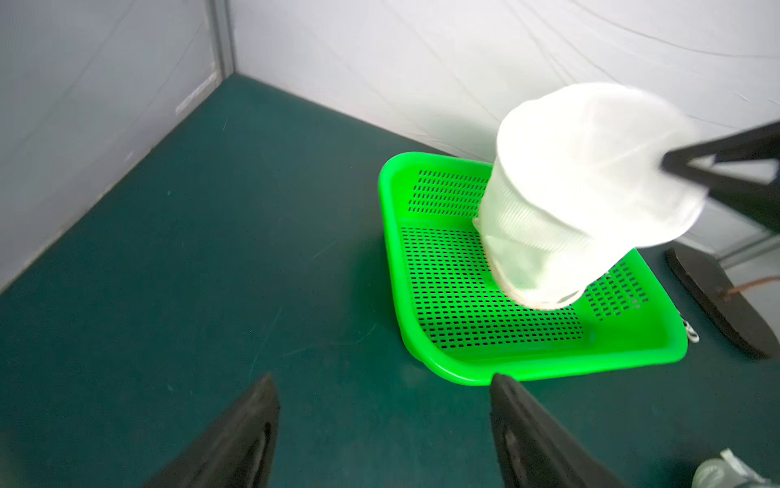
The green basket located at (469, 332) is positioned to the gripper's right.
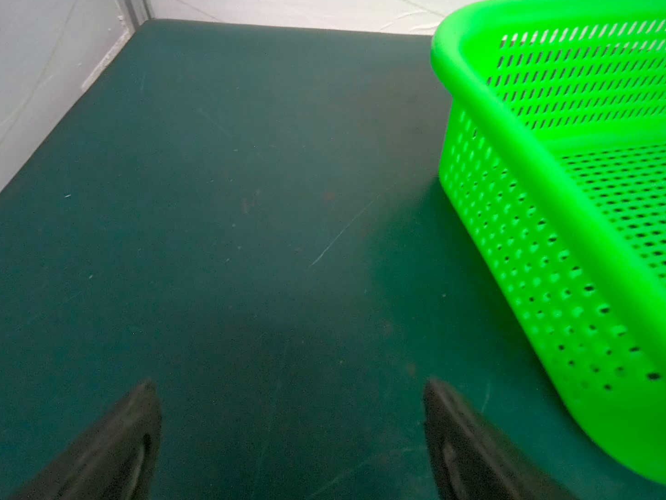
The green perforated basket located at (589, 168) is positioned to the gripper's right.
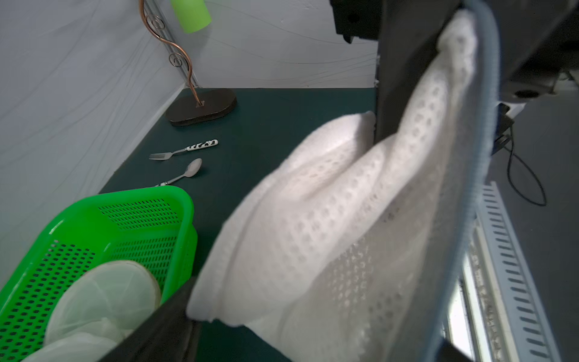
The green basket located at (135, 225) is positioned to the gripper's left.
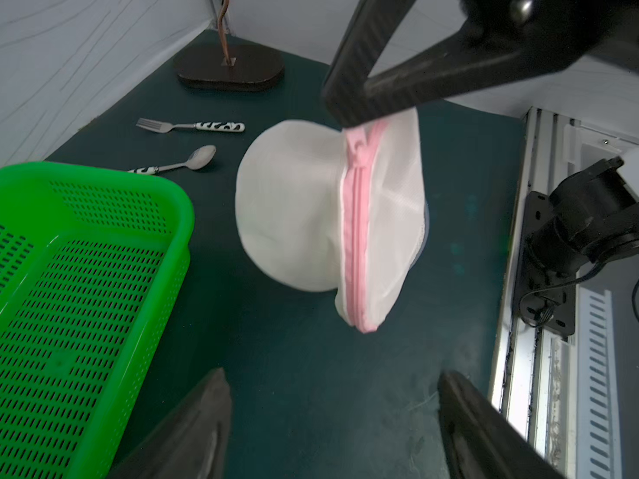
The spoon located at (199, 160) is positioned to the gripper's left.
